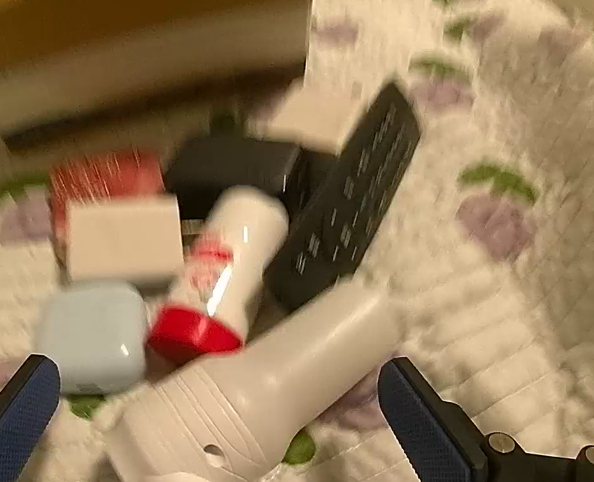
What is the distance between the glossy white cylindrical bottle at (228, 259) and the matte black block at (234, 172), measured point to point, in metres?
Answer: Approx. 0.049 m
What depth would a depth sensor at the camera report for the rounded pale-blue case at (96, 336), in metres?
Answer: Approx. 0.134 m
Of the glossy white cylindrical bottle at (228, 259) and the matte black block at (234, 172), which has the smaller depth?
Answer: The glossy white cylindrical bottle
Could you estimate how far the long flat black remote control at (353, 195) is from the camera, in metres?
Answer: Approx. 0.170 m
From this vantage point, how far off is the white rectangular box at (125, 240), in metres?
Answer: Approx. 0.165 m
